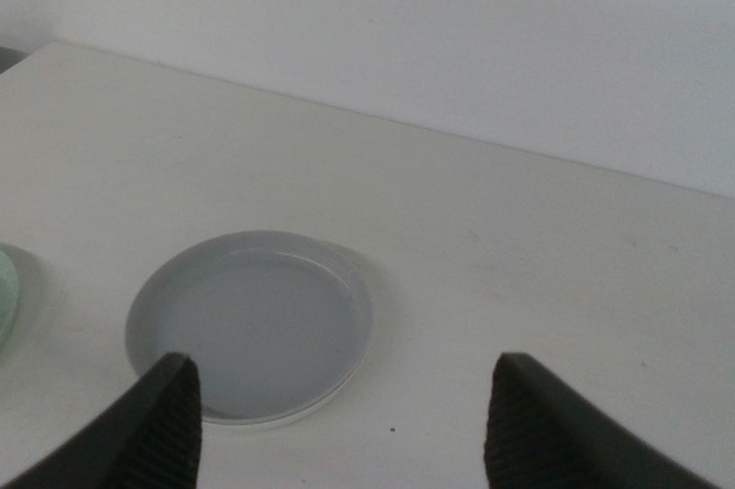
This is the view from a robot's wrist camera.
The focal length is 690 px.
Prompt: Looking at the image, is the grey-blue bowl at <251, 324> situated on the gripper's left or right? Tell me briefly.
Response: left

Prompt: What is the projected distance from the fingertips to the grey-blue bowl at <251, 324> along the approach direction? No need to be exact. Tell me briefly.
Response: It's 366 mm.

